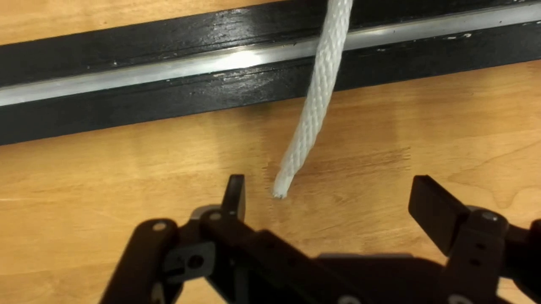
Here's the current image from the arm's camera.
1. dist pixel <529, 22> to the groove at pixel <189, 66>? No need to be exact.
It's about 10 inches.
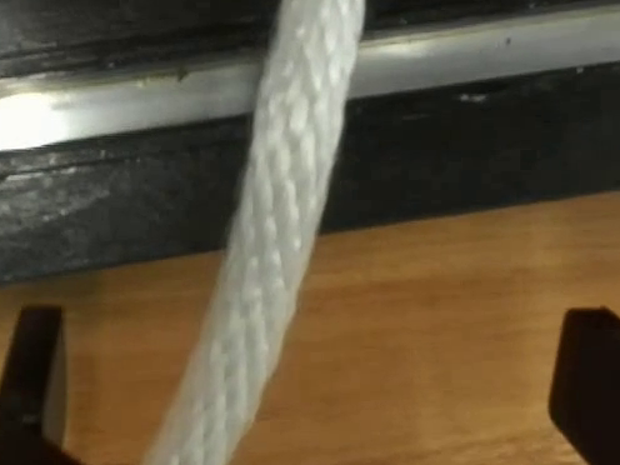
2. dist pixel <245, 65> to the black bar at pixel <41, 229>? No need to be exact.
It's about 2 inches.
